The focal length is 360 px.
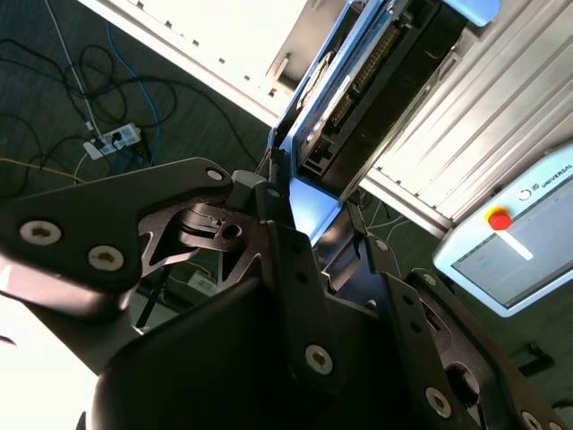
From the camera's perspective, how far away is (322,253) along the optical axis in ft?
0.459

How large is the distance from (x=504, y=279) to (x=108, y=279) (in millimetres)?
685

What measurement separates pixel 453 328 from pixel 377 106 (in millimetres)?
79

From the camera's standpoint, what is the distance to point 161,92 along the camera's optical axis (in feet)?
4.275

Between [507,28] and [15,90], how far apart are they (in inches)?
61.70

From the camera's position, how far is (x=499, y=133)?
511 mm

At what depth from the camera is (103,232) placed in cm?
7.1

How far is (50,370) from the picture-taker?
6.3 centimetres

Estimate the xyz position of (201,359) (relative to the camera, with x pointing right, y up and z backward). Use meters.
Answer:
(-0.015, -0.026, -0.062)

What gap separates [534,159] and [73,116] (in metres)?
1.474

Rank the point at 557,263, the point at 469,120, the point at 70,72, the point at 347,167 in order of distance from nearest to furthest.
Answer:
the point at 347,167, the point at 469,120, the point at 557,263, the point at 70,72

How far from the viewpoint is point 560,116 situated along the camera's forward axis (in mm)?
497

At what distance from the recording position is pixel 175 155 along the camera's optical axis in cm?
141.9

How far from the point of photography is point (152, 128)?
4.491ft

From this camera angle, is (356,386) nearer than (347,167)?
Yes

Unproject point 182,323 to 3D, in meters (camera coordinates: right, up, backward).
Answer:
(-0.019, -0.021, -0.067)

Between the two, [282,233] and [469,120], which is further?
[469,120]

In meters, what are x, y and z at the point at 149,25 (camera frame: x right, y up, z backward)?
(-0.176, 0.244, -0.456)

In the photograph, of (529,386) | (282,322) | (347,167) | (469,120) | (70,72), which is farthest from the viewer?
(70,72)

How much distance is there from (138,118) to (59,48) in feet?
1.113

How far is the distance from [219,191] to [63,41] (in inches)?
58.09

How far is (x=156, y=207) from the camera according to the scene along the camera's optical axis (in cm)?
8.5

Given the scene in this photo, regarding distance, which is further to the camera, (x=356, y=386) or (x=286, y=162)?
(x=286, y=162)
